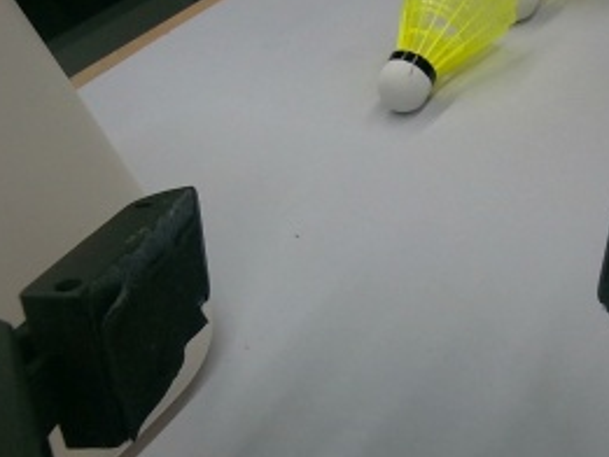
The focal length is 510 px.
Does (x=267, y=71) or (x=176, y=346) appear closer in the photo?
(x=176, y=346)

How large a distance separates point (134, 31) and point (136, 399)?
1875 mm

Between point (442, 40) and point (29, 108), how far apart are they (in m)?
0.186

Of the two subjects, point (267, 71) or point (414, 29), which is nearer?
point (414, 29)

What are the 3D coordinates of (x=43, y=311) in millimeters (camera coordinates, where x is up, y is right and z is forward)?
(-11, -34, 72)

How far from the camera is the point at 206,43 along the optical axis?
0.421 metres

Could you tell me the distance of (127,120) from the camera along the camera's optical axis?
0.357 meters

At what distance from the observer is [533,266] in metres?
0.166

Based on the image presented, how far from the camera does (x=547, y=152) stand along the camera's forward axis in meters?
0.204

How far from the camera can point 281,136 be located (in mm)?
280

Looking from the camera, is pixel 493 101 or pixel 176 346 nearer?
pixel 176 346

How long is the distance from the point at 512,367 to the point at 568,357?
16mm

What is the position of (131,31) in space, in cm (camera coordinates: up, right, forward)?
(64.3, -55.5, 174.6)

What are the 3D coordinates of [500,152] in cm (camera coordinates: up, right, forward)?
(3.3, 8.6, 21.4)

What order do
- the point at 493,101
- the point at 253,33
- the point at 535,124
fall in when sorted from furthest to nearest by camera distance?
the point at 253,33 > the point at 493,101 > the point at 535,124

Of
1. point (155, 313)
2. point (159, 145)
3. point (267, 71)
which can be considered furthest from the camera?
point (267, 71)

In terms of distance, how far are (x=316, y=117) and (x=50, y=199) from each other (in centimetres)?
16.7

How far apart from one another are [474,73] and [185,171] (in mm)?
165

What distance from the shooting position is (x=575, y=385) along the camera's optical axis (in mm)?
133

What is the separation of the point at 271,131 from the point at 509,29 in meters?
0.154

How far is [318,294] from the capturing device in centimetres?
19.0

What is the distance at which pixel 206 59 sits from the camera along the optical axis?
0.396m

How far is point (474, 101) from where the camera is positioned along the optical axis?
248 mm
